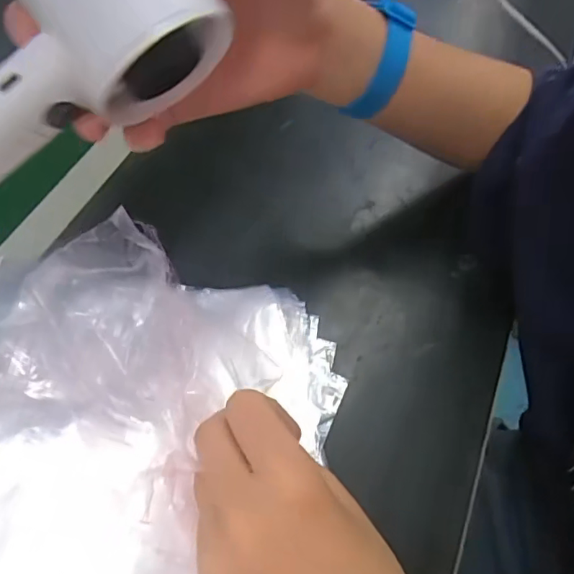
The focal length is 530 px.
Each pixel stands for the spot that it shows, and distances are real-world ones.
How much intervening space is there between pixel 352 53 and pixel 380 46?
0.079 ft

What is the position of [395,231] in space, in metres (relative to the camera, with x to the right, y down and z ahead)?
(0.081, -0.042, 0.412)

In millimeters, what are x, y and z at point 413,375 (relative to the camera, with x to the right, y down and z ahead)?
(78, 56, 340)

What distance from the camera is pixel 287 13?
22.3 centimetres

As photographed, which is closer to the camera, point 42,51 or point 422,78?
point 42,51

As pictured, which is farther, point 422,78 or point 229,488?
point 422,78

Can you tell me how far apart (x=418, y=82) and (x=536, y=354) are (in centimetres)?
20.0

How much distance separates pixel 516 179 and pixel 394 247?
97 mm

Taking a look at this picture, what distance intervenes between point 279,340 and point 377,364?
64 millimetres

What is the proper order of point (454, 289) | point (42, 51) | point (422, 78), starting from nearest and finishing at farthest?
point (42, 51) < point (422, 78) < point (454, 289)

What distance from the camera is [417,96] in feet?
1.08

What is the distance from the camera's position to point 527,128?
1.123 ft

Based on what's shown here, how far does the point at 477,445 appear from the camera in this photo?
0.33 m

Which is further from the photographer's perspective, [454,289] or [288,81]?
[454,289]

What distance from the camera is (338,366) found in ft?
1.10

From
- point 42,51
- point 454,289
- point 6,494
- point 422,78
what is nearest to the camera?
point 42,51

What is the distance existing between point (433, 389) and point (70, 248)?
23.1cm

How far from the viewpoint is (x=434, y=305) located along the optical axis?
0.36 meters

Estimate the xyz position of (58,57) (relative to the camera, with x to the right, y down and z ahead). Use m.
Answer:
(-0.076, -0.076, 0.171)

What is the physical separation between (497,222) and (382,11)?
161 millimetres

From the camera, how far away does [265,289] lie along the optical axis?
354 mm

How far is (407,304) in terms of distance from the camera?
1.193 feet

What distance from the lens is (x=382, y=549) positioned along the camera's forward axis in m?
0.21
